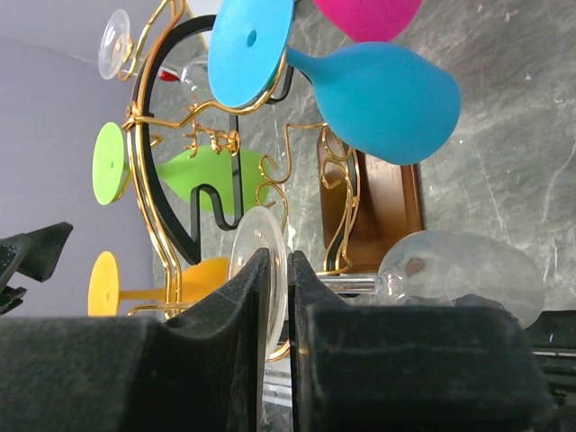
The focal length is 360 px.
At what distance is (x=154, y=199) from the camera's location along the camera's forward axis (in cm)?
23.7

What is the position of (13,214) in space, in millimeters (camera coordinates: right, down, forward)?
(-599, 2, 743)

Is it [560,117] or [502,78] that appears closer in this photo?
[560,117]

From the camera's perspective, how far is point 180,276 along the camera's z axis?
24.1 cm

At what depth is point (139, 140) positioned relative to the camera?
0.236 m

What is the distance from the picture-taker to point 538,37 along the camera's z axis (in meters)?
0.321

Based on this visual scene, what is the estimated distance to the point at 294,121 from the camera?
0.546 m

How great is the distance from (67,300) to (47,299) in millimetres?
39

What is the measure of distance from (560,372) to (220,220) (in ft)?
1.007

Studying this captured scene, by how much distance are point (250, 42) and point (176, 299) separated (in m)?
0.169

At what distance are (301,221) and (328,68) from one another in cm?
32.6

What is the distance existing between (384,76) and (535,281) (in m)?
0.233

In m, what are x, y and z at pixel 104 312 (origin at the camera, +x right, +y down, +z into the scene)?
(-0.157, 0.082, 0.290)

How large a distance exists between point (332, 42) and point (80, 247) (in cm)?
71.4

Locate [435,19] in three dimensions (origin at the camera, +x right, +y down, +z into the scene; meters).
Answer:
(0.157, -0.217, 0.392)

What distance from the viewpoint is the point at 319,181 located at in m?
0.495

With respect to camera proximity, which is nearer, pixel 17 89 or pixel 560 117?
pixel 560 117

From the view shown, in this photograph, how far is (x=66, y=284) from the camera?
0.781m

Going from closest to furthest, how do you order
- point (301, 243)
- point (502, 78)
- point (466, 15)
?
point (502, 78) → point (466, 15) → point (301, 243)

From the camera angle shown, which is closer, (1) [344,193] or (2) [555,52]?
(2) [555,52]

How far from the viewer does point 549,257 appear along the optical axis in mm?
308

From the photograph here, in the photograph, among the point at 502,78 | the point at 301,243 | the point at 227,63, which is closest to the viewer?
the point at 227,63

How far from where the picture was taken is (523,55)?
329 mm
